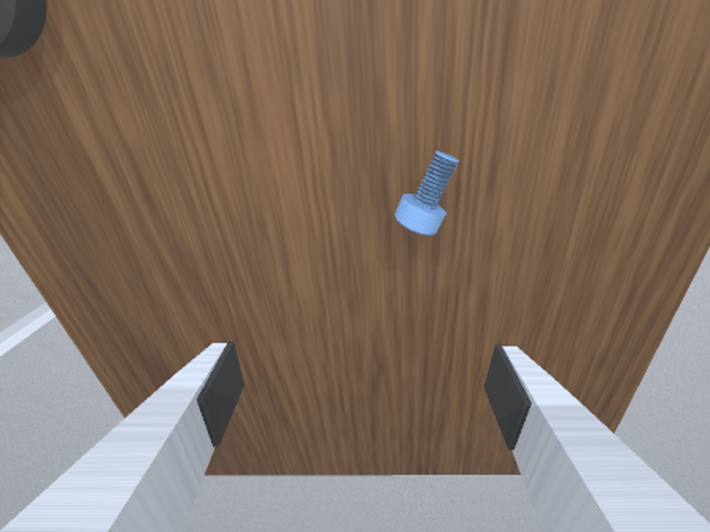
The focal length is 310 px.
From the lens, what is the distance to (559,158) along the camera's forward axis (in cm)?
19.5

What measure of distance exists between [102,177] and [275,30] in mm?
156

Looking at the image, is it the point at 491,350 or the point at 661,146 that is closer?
the point at 661,146

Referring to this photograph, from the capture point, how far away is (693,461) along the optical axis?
5.376 feet

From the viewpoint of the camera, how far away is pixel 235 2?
0.543 ft

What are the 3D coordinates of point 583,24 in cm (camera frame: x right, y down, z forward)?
(12.4, -13.0, 15.9)

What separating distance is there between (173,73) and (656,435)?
2.323 meters

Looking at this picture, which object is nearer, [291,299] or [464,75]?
[464,75]

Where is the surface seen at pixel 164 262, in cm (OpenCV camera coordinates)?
(-15.0, -0.3, 25.5)

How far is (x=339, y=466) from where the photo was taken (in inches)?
15.41

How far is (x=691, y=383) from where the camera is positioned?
1.354m

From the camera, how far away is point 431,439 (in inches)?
13.94

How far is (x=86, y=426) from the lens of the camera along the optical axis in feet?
5.788

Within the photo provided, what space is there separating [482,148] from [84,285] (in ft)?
1.078

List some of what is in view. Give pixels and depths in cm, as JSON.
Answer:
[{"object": "bolt", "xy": [424, 204], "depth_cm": 19.5}]

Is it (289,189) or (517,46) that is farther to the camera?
(289,189)

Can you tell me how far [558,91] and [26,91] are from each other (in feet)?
1.057

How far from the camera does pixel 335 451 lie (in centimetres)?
37.6
